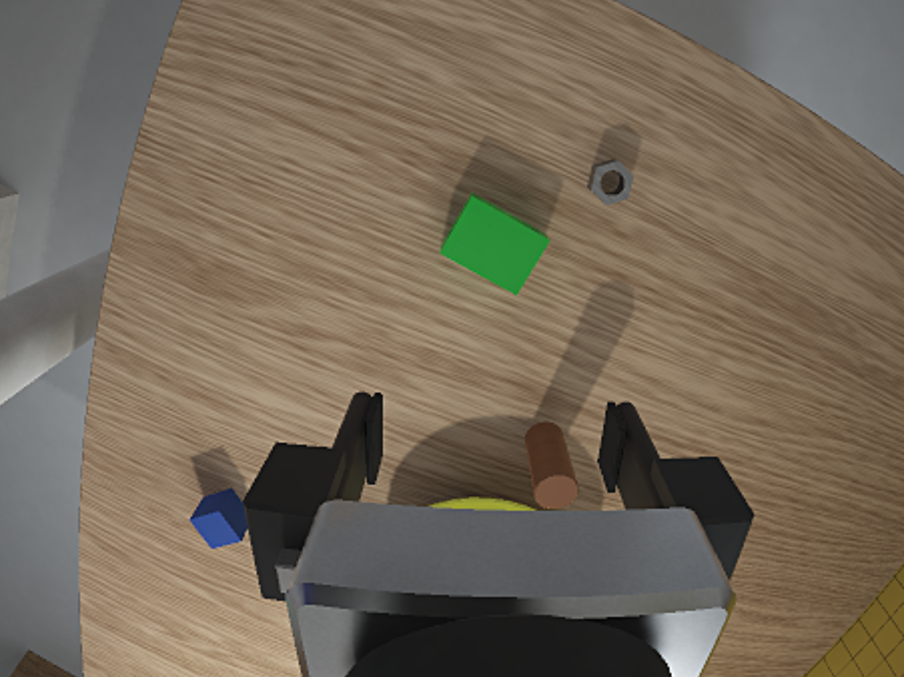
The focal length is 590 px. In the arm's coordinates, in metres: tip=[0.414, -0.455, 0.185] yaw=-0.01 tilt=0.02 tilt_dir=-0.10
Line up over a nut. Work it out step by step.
Nut: pixel (618, 191)
Going straight down, the gripper lands at: (477, 256)
Gap right in the picture ≈ 0.092 m
Gap up in the picture ≈ 0.044 m
Picture right, in the arm's axes = (cos(yaw), sin(yaw)) = (cos(-0.01), sin(-0.01)) = (1.000, -0.010)
Picture up, in the arm's axes = (-sin(yaw), cos(yaw)) = (0.010, 1.000)
Move = gap right × picture right + gap up × picture up = 0.092 × (1.000, -0.010) + 0.044 × (0.010, 1.000) = (0.092, 0.043) m
Goal = tip + move = (0.414, -0.455) + (0.092, 0.043) = (0.506, -0.412) m
Length of the move = √(0.092² + 0.043²) = 0.102 m
Lined up already (within 0.02 m)? 0.102 ≥ 0.02, so no
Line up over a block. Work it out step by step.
Block: pixel (494, 243)
Going straight down, the gripper lands at: (477, 256)
Gap right in the picture ≈ 0.011 m
Gap up in the picture ≈ 0.009 m
Picture right, in the arm's axes = (cos(yaw), sin(yaw)) = (cos(-0.01), sin(-0.01)) = (1.000, -0.010)
Picture up, in the arm's axes = (-sin(yaw), cos(yaw)) = (0.010, 1.000)
Move = gap right × picture right + gap up × picture up = 0.011 × (1.000, -0.010) + 0.009 × (0.010, 1.000) = (0.011, 0.009) m
Goal = tip + move = (0.414, -0.455) + (0.011, 0.009) = (0.425, -0.446) m
Length of the move = √(0.011² + 0.009²) = 0.014 m
Lined up already (within 0.02 m)? 0.014 < 0.02, so yes
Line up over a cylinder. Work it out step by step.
Cylinder: pixel (550, 465)
Going straight down, the gripper lands at: (477, 256)
Gap right in the picture ≈ 0.054 m
Gap up in the picture ≈ -0.129 m
Picture right, in the arm's axes = (cos(yaw), sin(yaw)) = (cos(-0.01), sin(-0.01)) = (1.000, -0.010)
Picture up, in the arm's axes = (-sin(yaw), cos(yaw)) = (0.010, 1.000)
Move = gap right × picture right + gap up × picture up = 0.054 × (1.000, -0.010) + (-0.129) × (0.010, 1.000) = (0.053, -0.130) m
Goal = tip + move = (0.414, -0.455) + (0.053, -0.130) = (0.467, -0.585) m
Length of the move = √(0.053² + (-0.130)²) = 0.140 m
Lined up already (within 0.02 m)? 0.140 ≥ 0.02, so no
